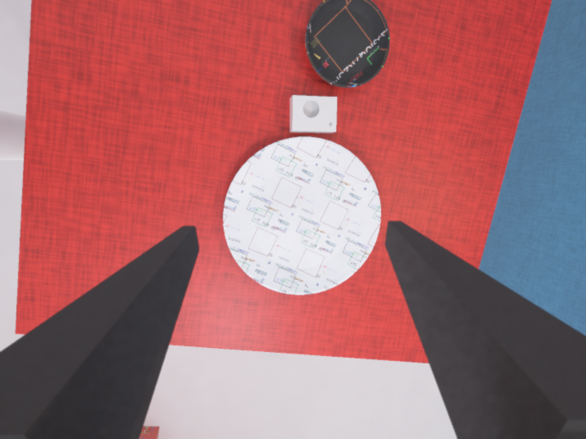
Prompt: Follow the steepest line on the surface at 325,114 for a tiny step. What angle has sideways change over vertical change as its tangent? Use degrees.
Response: 90

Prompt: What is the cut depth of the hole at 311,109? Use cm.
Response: 1.0

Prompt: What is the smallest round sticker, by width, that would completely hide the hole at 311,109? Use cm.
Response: 2.2

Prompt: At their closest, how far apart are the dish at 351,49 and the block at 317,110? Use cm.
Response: 1.4

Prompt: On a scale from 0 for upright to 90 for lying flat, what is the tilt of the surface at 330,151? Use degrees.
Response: 65

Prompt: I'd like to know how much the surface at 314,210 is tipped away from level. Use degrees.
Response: 0

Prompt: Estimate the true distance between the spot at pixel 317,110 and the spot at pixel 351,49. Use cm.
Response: 9.6

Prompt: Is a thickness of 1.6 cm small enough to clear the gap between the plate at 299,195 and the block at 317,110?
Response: No.

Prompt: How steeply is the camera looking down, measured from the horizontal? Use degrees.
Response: 76

